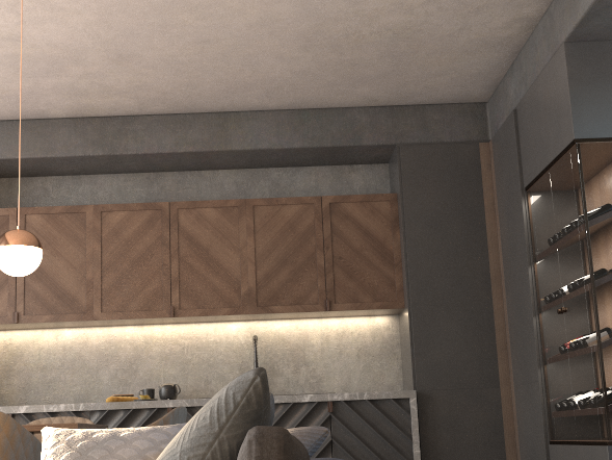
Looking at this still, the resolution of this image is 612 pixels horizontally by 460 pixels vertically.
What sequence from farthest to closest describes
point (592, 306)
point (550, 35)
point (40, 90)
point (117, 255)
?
point (117, 255)
point (40, 90)
point (550, 35)
point (592, 306)

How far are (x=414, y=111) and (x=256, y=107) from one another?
1.17 m

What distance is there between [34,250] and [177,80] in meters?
2.07

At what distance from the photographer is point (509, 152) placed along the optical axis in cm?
628

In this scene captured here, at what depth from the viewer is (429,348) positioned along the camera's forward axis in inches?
255

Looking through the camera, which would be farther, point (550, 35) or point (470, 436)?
point (470, 436)

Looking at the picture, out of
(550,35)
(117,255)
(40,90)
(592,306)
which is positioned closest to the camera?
(592,306)

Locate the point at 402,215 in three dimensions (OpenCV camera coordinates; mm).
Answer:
(699, -100, 6697)

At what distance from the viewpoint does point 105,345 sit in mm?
6889

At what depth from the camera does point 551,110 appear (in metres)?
5.43

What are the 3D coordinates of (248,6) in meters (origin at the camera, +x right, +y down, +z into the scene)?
(-0.32, -1.26, 5.20)

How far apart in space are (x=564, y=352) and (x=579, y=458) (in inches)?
23.8

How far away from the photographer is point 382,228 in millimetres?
6816

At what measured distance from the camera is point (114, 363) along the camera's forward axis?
22.5ft

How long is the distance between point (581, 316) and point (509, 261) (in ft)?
4.39

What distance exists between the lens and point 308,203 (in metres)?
6.83

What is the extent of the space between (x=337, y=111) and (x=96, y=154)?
5.93 ft

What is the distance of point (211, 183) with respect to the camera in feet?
23.6

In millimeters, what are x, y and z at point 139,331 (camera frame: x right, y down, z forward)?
(-1266, 772, 6925)

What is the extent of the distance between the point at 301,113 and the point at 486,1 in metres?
1.91

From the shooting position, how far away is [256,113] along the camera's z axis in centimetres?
683

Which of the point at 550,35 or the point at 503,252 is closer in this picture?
the point at 550,35

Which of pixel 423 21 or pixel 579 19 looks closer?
pixel 579 19
